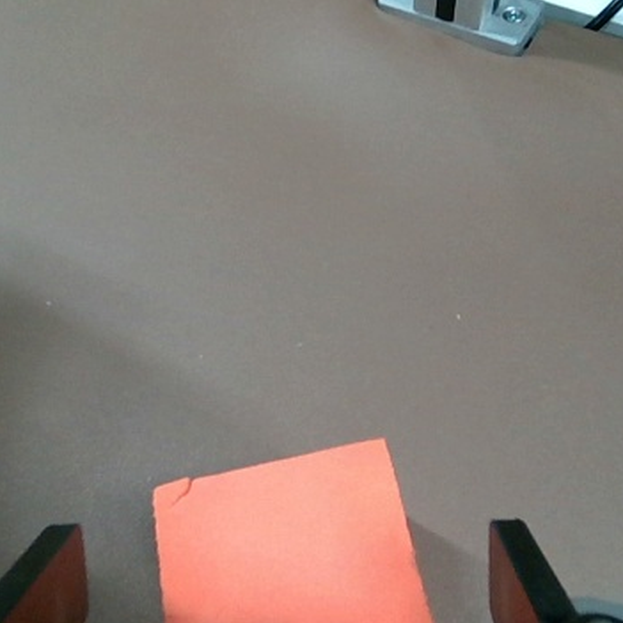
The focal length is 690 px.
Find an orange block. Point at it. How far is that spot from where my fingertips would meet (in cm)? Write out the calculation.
Where the fingertips would meet: pixel (289, 536), depth ≈ 16.4 cm
Orange block: pixel (297, 607), depth ≈ 16.1 cm
Forward = object depth - fingertip depth = 16.1 - 16.4 = -0.3 cm
Right of the fingertips ≈ 0.2 cm
Down from the fingertips ≈ 1.6 cm
Distance = √(forward² + right² + down²) = √((-0.3)² + 0.2² + 1.6²) = 1.6 cm
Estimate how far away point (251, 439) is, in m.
0.245
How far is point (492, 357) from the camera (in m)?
0.257
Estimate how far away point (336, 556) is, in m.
0.166
